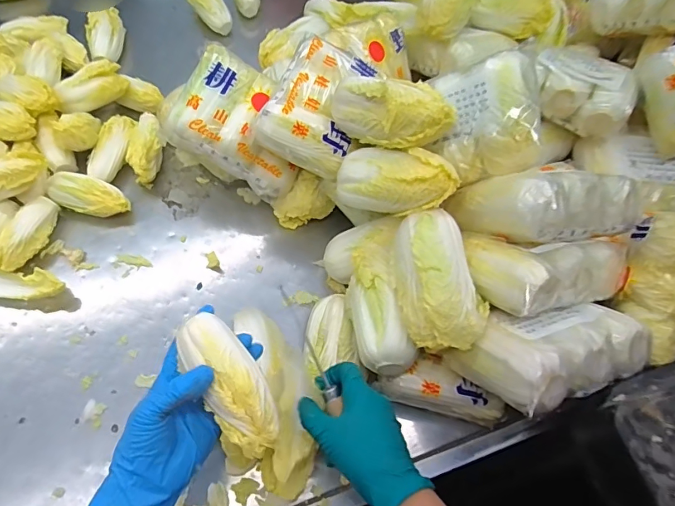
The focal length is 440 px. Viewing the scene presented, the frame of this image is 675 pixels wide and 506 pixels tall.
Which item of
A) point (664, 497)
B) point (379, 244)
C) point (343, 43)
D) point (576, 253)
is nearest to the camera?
point (664, 497)

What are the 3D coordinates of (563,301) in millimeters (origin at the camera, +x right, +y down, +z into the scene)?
(227, 49, 464)

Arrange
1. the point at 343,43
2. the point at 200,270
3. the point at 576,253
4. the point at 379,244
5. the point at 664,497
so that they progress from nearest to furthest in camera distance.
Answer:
the point at 664,497
the point at 576,253
the point at 379,244
the point at 200,270
the point at 343,43

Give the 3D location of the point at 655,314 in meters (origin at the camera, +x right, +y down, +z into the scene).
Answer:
(0.324, 0.063, 0.481)

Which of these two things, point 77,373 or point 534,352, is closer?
point 534,352

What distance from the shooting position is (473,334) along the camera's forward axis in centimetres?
42.8

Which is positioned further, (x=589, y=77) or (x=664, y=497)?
(x=589, y=77)

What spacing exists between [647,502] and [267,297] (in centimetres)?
42.8

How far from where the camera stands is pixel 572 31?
2.513ft

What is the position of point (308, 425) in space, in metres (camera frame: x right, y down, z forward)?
(-0.027, 0.157, 0.399)

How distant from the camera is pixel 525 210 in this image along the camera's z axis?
43.9 centimetres

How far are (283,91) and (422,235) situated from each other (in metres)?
0.252

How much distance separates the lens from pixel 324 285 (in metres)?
0.599

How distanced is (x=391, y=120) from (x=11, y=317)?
0.528m

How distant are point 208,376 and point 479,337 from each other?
25.4 cm

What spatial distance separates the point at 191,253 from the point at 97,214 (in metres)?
0.145

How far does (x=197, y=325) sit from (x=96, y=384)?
24.3cm

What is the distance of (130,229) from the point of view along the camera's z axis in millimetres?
612

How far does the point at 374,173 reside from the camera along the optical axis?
1.621 feet

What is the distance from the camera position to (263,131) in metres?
0.517

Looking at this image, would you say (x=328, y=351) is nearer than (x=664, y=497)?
No

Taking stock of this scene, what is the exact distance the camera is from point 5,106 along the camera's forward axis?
589 mm

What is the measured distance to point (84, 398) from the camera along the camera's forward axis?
495 millimetres
